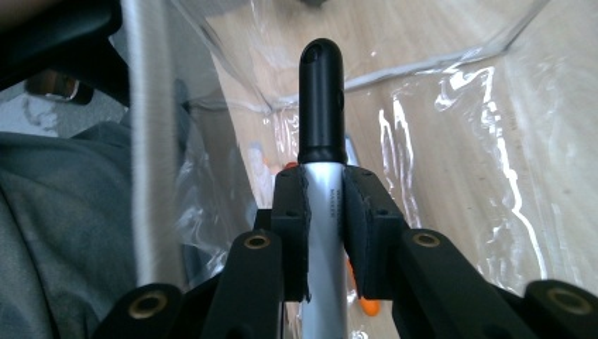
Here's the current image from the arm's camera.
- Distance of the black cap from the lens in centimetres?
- 9.5 centimeters
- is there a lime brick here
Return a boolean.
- false
